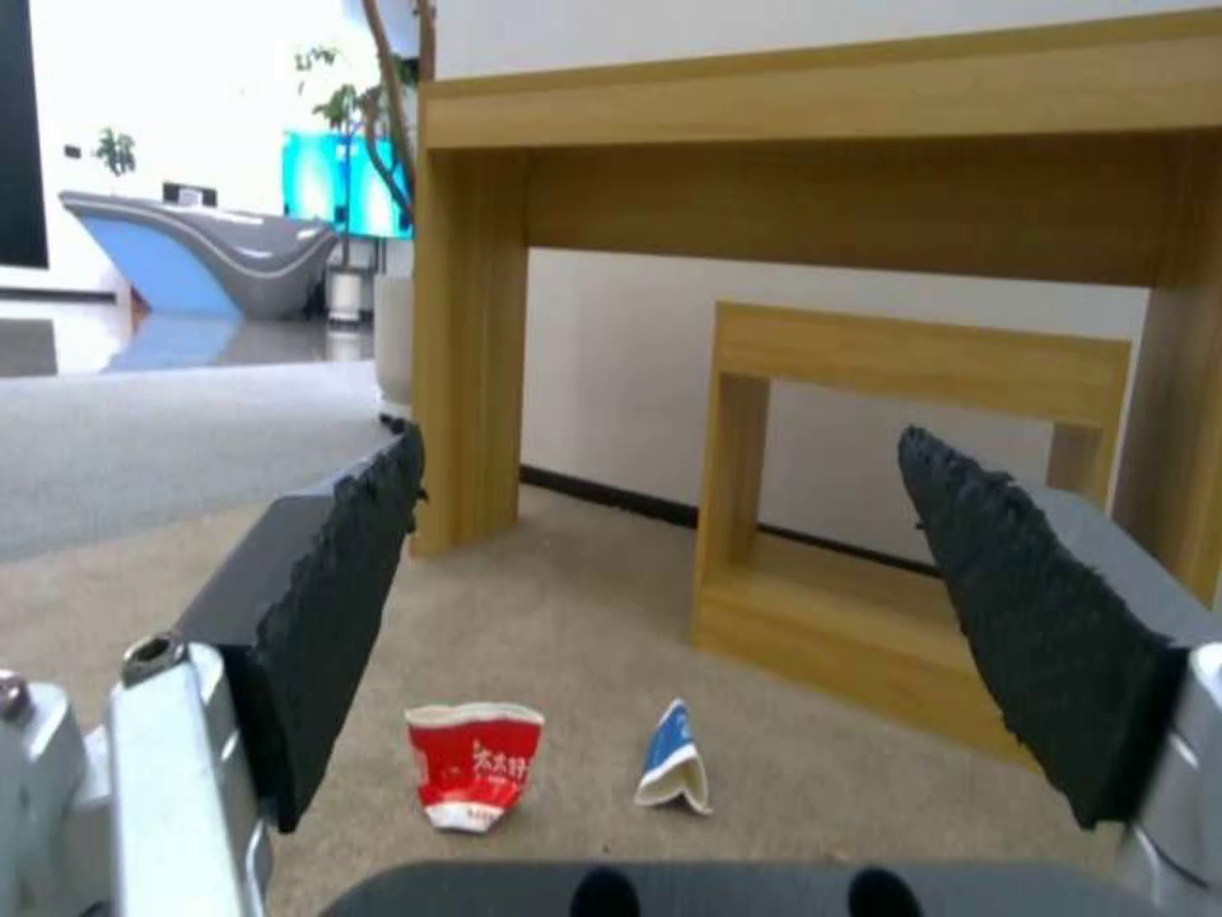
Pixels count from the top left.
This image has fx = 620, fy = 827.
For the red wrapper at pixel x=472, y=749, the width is 5.2 in.
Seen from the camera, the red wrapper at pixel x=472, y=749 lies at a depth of 28.5 in.
